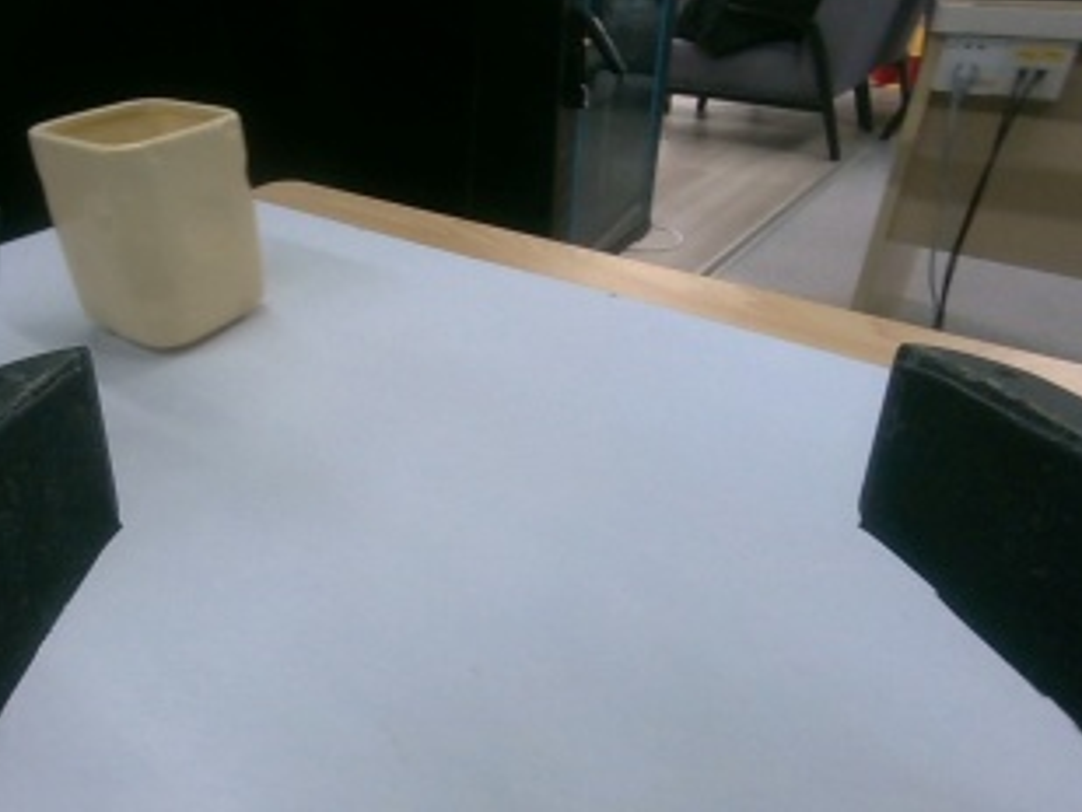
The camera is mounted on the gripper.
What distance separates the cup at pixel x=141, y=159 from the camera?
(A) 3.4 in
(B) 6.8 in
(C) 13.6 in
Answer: (C) 13.6 in
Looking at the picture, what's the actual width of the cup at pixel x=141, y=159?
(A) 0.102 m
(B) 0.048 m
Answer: (A) 0.102 m
